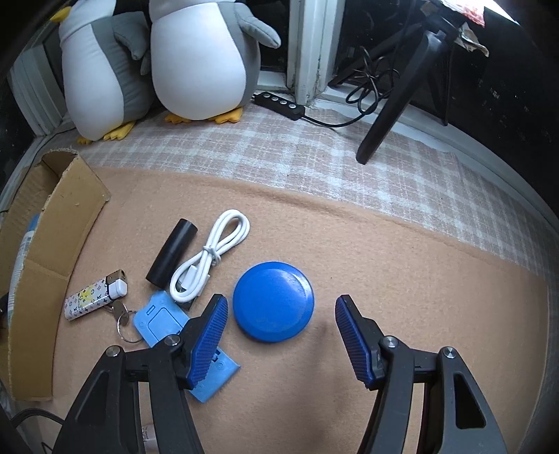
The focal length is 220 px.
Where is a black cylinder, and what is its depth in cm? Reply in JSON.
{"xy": [173, 251], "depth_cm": 13.7}
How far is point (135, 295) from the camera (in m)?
0.135
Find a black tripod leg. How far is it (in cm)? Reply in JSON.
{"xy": [395, 105], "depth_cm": 14.2}
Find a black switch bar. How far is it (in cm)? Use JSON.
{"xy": [280, 103], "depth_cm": 22.1}
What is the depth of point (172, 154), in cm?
19.7
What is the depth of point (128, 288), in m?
0.137
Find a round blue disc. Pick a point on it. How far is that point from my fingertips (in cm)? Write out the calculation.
Where the fingertips would meet: at (281, 303), depth ≈ 12.9 cm
Round blue disc: at (273, 300), depth ≈ 12.4 cm
Ahead = object depth - fingertip depth = 12.4 - 12.9 = -0.5 cm
Right of the fingertips ≈ -0.5 cm
Down from the fingertips ≈ -0.3 cm
Distance = sqrt(ahead^2 + right^2 + down^2) = sqrt((-0.5)^2 + (-0.5)^2 + (-0.3)^2) = 0.8 cm
